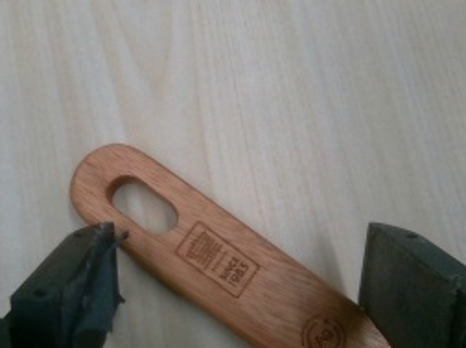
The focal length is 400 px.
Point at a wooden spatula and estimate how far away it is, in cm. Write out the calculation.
Position in the image: (220, 264)
Opposite edges: (254, 345), (306, 272)
Size in pixels = sqrt((306 - 254)**2 + (345 - 272)**2) = 90 px
Physical size ~ 2.4 cm
Depth = focal length * physical size / size in pixels = 400 * 2.4 / 90 = 10.7 cm
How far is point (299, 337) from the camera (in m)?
0.103
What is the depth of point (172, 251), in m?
0.105
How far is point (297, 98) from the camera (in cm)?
12.5
